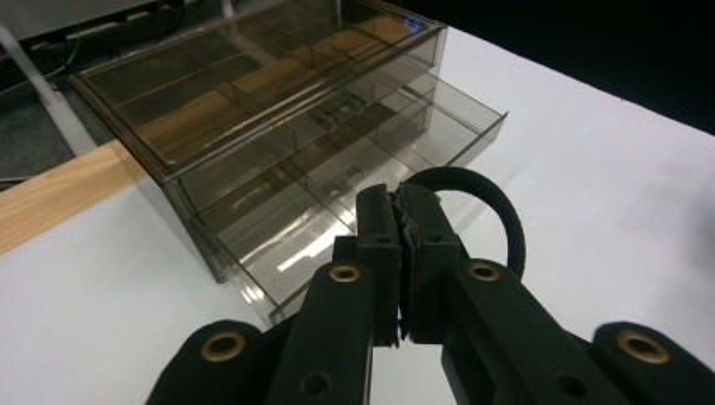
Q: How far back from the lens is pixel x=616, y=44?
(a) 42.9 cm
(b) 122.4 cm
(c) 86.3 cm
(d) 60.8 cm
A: (d) 60.8 cm
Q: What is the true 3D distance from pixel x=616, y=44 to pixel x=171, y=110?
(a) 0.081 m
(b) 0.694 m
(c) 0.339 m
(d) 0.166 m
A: (b) 0.694 m
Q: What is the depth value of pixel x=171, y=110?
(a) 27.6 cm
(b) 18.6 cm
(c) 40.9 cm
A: (a) 27.6 cm
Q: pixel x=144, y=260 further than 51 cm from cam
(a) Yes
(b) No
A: (b) No
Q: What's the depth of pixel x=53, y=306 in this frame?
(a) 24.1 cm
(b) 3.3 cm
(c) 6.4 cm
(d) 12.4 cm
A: (a) 24.1 cm
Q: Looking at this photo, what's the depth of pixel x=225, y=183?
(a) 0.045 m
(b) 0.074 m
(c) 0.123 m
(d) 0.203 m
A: (d) 0.203 m
